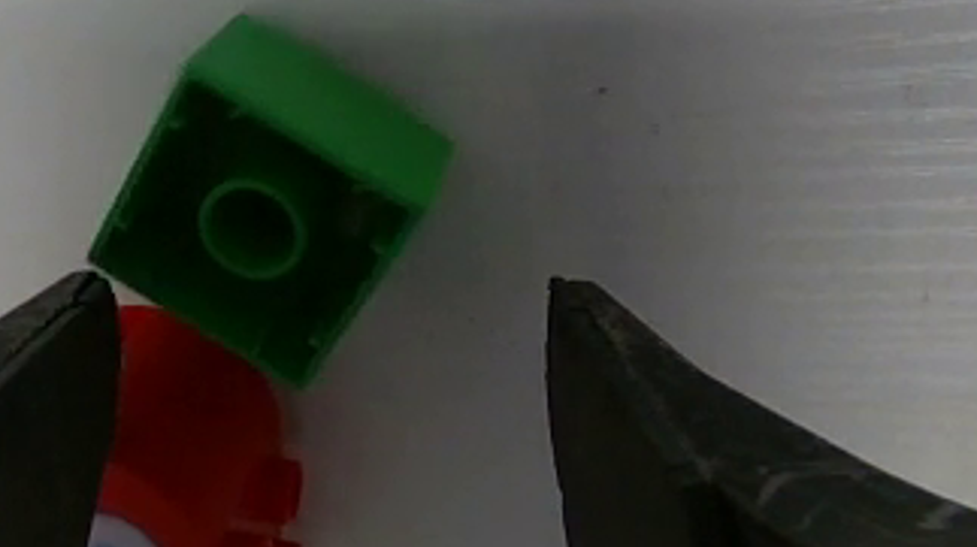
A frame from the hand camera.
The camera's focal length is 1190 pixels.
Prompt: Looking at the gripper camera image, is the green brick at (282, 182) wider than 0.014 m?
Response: yep

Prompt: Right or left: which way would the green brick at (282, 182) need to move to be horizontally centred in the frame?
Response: right

